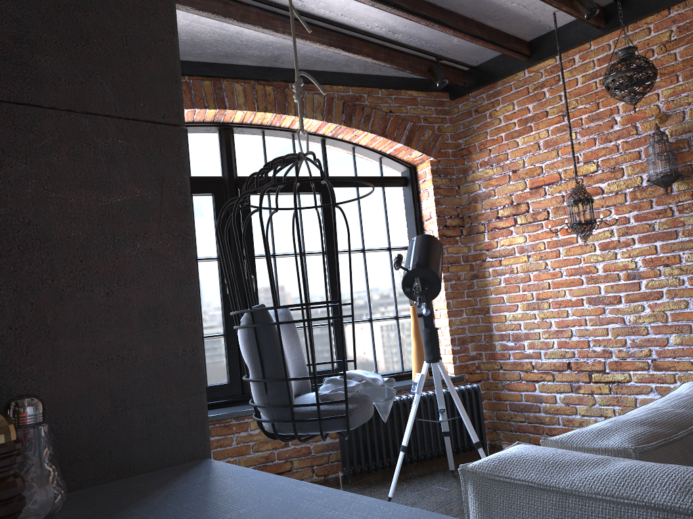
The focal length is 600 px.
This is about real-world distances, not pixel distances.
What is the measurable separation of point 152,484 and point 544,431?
3746mm

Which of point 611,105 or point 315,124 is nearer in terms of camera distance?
point 611,105

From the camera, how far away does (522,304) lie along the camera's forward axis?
414 cm

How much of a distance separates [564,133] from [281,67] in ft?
6.30

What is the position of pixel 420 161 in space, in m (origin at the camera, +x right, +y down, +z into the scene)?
(0.56, -0.77, 4.53)

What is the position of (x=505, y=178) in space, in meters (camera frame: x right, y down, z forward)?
(1.12, -0.60, 4.22)

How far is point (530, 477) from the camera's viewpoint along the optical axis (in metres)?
1.30

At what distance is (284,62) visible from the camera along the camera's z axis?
13.0ft

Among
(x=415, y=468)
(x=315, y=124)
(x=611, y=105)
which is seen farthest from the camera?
(x=315, y=124)

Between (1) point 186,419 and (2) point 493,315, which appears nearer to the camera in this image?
(1) point 186,419

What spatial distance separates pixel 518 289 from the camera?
4.16 m

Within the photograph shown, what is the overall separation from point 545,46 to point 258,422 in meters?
3.03

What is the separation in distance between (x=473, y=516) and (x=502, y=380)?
9.94 ft

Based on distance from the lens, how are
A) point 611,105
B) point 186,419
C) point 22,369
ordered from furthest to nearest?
1. point 611,105
2. point 186,419
3. point 22,369

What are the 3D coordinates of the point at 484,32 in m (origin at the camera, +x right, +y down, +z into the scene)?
(0.85, -1.42, 3.68)

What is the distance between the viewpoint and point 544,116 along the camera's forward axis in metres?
3.99

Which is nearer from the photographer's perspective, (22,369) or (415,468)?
(22,369)

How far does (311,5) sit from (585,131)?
1.86 meters

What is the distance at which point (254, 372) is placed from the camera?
2.30m

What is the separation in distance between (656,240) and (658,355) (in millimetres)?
665

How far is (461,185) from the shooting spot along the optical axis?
4529 millimetres

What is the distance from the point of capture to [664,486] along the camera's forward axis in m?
1.13

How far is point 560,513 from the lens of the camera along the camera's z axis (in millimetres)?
1216
